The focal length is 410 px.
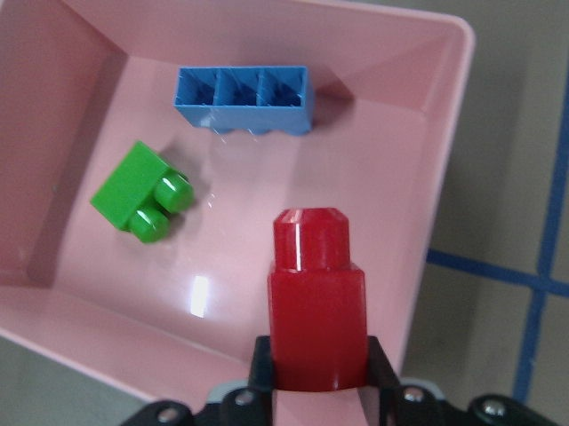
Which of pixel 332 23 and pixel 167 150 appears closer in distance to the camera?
pixel 332 23

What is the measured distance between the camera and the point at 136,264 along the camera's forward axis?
34.6 cm

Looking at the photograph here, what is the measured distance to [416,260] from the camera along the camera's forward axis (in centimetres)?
21.7

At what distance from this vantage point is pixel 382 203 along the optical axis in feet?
1.029

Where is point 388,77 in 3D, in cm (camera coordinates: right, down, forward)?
(7.2, -9.6, 29.1)

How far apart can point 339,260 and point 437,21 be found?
163mm

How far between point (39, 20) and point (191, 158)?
0.156 m

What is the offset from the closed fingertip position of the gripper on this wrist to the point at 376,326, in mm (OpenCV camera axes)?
(53, 24, 137)

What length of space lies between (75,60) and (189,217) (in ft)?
0.570

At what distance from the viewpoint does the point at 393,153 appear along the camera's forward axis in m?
0.319

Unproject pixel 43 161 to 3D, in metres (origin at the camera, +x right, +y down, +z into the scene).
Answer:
(-0.210, -0.044, 0.356)

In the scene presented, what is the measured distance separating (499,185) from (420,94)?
0.088 m

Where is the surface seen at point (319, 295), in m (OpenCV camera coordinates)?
(0.011, 0.027, 0.134)

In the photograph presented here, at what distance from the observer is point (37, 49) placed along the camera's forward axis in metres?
0.326

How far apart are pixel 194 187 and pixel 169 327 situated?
11.5cm

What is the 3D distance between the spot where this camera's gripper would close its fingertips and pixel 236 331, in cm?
17.0

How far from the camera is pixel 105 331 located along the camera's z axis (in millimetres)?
295

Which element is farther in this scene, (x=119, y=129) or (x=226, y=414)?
(x=119, y=129)

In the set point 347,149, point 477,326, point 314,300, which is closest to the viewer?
point 314,300

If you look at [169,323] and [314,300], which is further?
[169,323]

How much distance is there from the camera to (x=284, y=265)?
140 mm

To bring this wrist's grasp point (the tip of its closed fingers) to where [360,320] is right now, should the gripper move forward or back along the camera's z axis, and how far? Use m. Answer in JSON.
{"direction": "back", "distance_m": 0.024}

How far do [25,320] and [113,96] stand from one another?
0.210m

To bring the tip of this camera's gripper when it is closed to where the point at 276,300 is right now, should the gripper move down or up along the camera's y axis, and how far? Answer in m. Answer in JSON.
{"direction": "up", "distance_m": 0.029}

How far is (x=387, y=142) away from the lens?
32.2 centimetres

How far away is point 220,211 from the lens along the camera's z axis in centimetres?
34.0

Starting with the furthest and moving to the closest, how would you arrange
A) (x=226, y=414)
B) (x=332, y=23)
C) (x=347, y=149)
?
1. (x=347, y=149)
2. (x=332, y=23)
3. (x=226, y=414)
